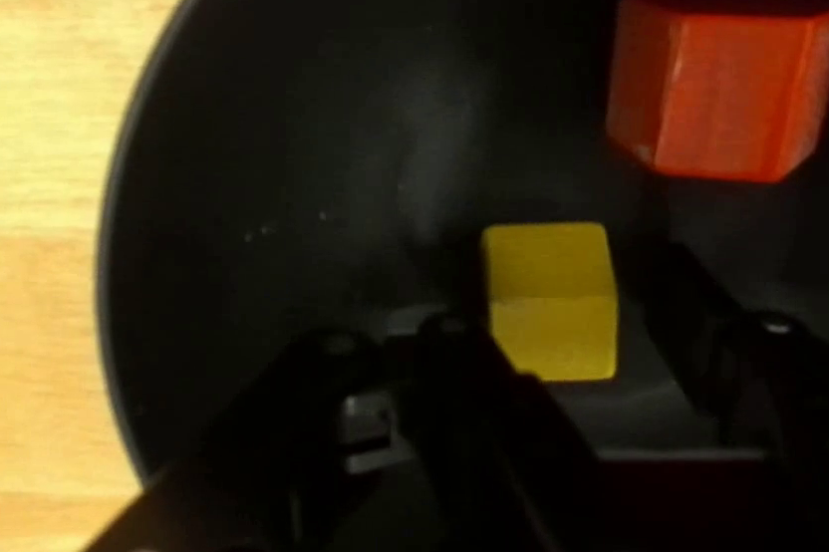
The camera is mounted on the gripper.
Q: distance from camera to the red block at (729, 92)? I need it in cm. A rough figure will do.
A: 12 cm or so.
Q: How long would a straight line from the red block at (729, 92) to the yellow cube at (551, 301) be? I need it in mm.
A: Roughly 49 mm.
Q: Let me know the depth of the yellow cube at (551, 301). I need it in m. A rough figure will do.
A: 0.14 m.
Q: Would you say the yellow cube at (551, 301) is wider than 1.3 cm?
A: Yep
